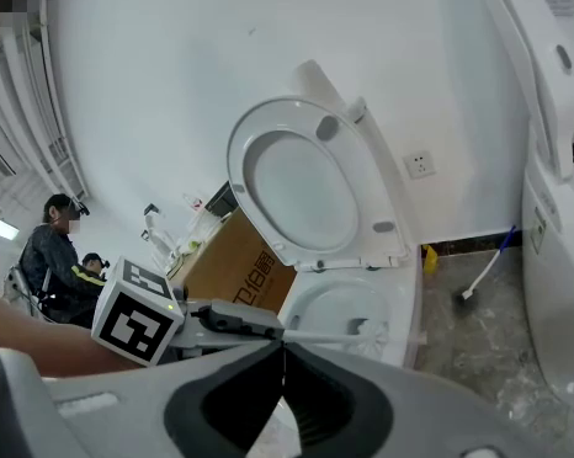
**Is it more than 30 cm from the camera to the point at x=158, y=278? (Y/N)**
N.

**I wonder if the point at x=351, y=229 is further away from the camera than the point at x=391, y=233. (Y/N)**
Y.

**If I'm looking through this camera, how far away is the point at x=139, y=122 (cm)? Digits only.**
85.4

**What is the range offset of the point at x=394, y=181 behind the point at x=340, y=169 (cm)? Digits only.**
4.8

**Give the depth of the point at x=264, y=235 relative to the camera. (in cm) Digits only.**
54.2

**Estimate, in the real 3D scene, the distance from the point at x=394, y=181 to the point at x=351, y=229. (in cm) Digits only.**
13.6

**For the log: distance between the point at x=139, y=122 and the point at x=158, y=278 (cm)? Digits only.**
120.7

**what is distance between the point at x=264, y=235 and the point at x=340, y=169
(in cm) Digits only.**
30.7

